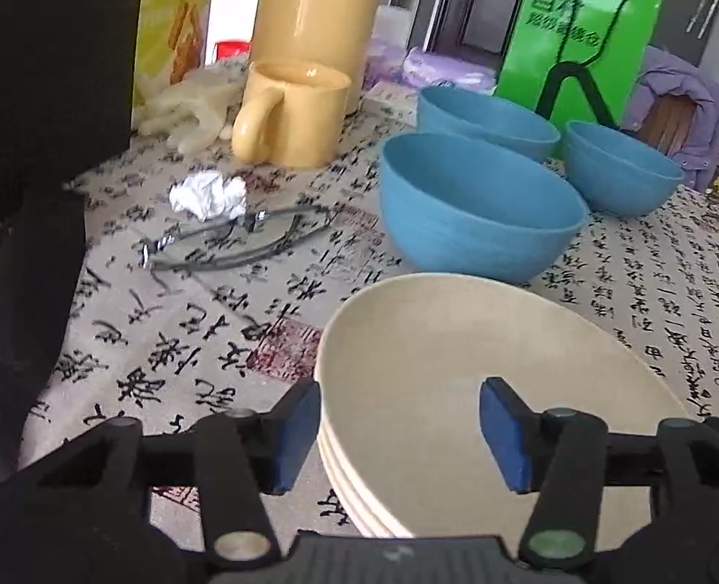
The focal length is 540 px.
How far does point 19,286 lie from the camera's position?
0.256 meters

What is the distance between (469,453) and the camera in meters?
0.241

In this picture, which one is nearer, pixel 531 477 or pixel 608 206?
pixel 531 477

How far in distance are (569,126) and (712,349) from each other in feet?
1.030

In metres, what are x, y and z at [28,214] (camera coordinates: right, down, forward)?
(-0.214, -0.046, 0.296)

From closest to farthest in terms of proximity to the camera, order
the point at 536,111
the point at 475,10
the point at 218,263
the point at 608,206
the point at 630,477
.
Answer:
the point at 630,477 < the point at 218,263 < the point at 608,206 < the point at 536,111 < the point at 475,10

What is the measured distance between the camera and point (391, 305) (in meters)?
0.268

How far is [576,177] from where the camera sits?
530 mm

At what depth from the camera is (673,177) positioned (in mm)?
480

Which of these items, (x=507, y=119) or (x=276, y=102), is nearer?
(x=276, y=102)

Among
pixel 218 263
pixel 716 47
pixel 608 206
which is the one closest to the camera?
pixel 218 263

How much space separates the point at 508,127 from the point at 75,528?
0.571m

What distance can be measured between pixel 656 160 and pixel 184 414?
0.581 metres

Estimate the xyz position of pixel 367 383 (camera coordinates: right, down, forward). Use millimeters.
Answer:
(4, 43, 247)

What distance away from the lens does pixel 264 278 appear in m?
0.326

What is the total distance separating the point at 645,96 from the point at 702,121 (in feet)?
0.528

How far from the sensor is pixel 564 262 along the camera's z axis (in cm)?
42.6

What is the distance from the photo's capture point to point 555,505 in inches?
2.65

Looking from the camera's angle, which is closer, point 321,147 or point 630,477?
point 630,477

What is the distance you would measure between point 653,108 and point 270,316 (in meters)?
1.228

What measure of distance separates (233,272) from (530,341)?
0.181 m

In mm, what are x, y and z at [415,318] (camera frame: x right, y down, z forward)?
(29, 14, 277)

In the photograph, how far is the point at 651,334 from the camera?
36.4 cm
